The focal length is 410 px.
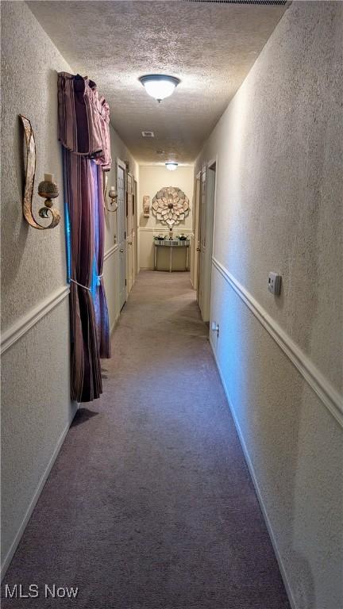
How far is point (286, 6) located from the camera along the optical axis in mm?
1569

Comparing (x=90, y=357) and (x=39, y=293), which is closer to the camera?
(x=39, y=293)

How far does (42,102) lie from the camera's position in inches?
73.0

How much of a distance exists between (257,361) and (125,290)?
3801 millimetres

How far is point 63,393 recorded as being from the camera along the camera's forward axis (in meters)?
2.35

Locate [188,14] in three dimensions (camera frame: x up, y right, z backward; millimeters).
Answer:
(1195, 70, -1669)

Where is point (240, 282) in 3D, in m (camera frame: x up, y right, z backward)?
(0.14, 0.44, -2.58)

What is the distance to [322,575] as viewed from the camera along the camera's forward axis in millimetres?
1145

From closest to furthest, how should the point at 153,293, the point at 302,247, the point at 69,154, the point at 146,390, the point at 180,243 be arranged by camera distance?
the point at 302,247 < the point at 69,154 < the point at 146,390 < the point at 153,293 < the point at 180,243

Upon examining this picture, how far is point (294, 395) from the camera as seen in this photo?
1.45 meters

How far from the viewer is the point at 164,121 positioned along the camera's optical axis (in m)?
3.83

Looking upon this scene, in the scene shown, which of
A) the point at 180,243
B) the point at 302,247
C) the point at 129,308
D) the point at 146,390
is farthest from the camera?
the point at 180,243

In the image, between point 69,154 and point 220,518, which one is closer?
point 220,518

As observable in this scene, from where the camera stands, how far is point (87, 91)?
2.20 meters

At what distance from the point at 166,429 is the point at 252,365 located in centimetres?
74

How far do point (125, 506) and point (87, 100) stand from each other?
6.84ft

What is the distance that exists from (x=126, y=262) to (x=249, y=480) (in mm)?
4223

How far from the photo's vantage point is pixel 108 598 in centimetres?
144

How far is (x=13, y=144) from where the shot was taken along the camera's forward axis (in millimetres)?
1499

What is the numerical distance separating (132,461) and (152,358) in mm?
1543

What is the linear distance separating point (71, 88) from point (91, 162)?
550 mm

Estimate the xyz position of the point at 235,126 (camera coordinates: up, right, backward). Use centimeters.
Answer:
(125, 45, -284)
